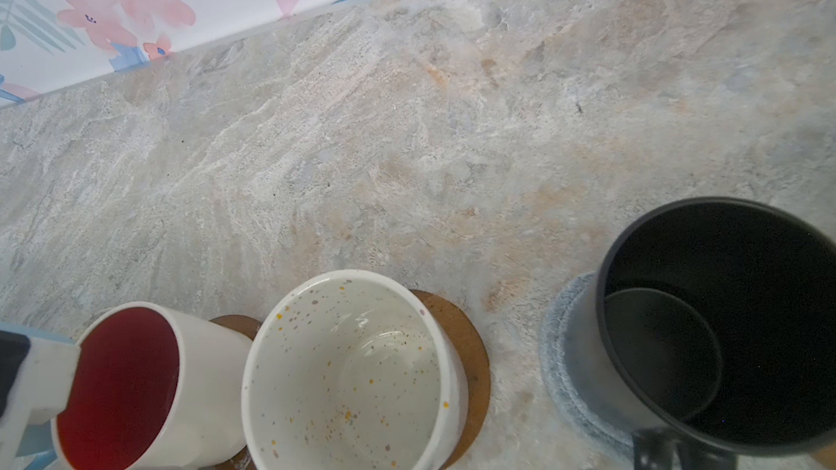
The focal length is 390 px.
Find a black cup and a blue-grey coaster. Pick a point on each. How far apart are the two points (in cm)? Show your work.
Black cup: pixel (724, 345), depth ≈ 19.9 cm
Blue-grey coaster: pixel (612, 440), depth ≈ 20.9 cm
Difference in the image plane ≈ 7.2 cm
Depth difference = 20.9 − 19.9 = 1.0 cm
Total distance = √(difference in the image plane² + depth difference²) = √(7.2² + 1.0²) = 7.3 cm
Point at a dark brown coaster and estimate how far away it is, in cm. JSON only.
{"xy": [480, 389], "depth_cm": 23.0}
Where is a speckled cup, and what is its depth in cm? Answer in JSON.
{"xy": [352, 379], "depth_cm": 24.4}
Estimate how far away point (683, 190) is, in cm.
24.3
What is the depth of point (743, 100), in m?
0.250
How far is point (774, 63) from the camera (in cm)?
25.1
